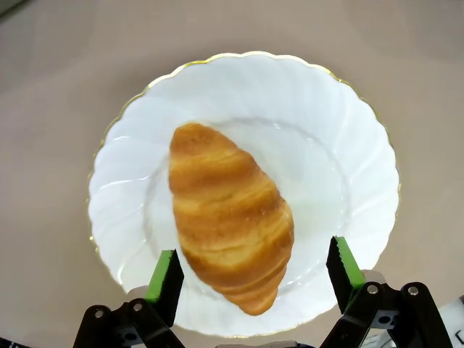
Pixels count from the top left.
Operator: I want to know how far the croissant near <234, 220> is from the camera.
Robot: I'd say 13cm.
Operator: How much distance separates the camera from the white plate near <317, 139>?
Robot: About 16cm.
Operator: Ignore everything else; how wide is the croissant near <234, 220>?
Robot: Probably around 6cm.
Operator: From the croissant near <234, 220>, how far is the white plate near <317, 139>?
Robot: Just about 7cm.
